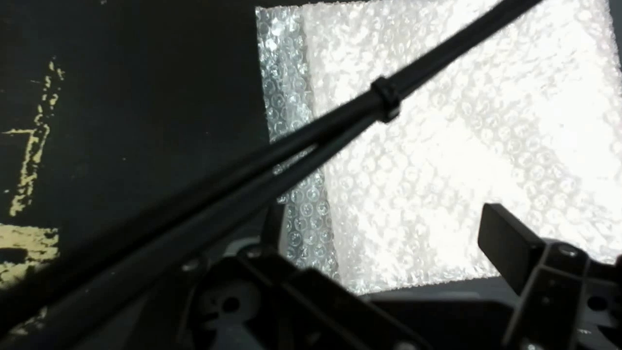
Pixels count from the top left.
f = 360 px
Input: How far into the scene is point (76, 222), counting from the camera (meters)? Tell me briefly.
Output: From the viewpoint of this photo, point (76, 222) is 0.262m away.
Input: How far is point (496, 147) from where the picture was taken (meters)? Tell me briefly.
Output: Point (496, 147) appears at a camera distance of 0.262m.
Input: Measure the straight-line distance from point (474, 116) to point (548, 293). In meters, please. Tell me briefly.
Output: The vector from point (474, 116) to point (548, 293) has a length of 0.200m.
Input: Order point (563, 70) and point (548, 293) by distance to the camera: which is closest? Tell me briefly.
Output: Of the two, point (563, 70) and point (548, 293), the one nearest the camera is point (548, 293).
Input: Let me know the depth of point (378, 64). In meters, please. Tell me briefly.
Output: Along the camera's viewing axis, point (378, 64) is 0.274m out.
